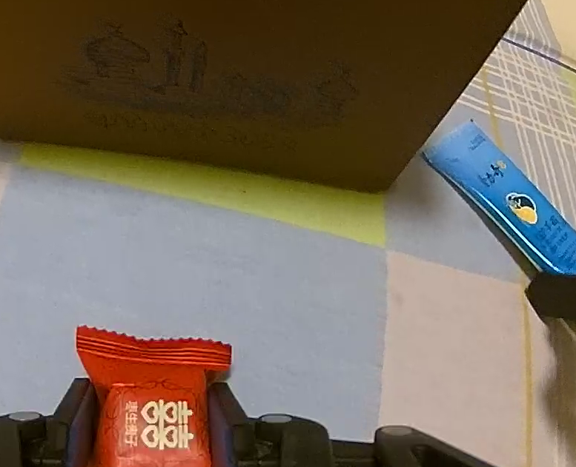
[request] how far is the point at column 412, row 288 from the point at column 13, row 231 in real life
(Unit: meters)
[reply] I'd say 0.151 meters.
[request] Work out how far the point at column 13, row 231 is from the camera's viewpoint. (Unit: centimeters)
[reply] Maybe 17.7 centimeters.
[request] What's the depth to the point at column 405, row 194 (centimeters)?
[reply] It's about 23.4 centimeters away.
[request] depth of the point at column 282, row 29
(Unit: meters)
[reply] 0.151 meters from the camera.
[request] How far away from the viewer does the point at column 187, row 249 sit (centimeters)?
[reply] I'd estimate 19.3 centimeters.
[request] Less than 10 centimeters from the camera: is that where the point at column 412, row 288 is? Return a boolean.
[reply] False
